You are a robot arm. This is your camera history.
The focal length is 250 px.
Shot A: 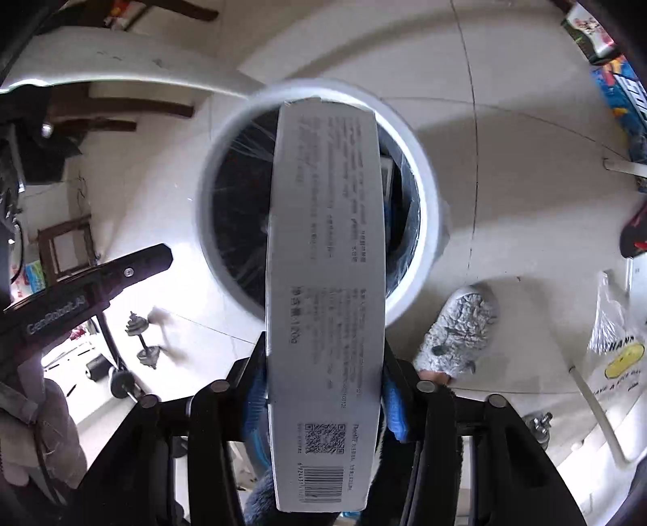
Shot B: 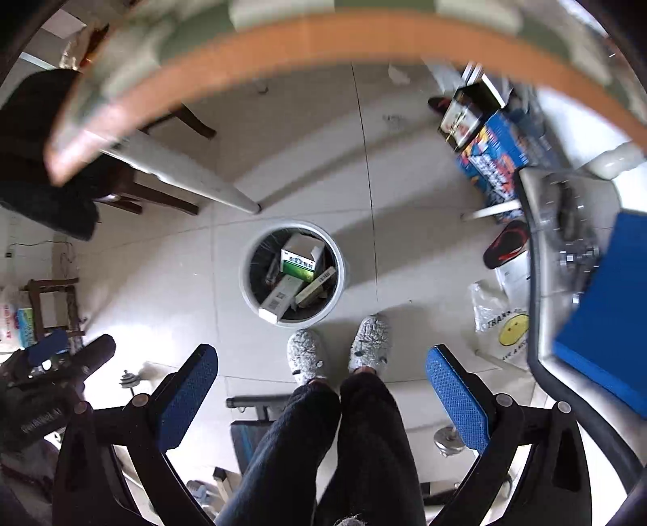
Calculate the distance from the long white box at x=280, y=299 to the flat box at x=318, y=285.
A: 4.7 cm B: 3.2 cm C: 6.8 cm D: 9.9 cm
D
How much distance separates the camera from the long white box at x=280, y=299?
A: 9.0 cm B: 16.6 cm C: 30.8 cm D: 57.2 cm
D
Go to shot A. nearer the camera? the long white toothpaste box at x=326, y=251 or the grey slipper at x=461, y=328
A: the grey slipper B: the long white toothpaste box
B
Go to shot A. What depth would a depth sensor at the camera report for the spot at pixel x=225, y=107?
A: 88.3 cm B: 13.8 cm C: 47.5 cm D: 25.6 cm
C
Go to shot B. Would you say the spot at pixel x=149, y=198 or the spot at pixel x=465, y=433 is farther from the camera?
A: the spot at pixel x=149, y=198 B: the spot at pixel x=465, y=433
A
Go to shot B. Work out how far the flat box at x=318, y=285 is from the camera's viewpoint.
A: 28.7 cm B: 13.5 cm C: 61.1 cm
C
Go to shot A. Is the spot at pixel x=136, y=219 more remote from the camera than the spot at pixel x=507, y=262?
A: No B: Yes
B
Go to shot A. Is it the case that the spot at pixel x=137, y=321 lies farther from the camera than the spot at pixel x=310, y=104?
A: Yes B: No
A
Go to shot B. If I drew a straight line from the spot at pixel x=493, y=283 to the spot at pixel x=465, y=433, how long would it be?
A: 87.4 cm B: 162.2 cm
A
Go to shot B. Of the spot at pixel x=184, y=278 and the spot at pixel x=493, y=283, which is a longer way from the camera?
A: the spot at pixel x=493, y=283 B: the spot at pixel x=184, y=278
B
